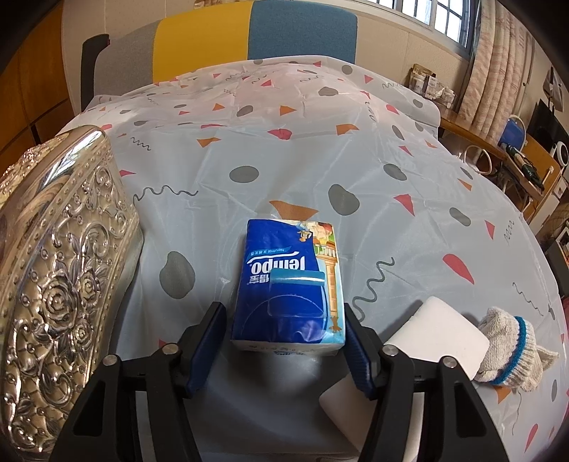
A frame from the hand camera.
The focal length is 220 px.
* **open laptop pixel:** Can't see any open laptop
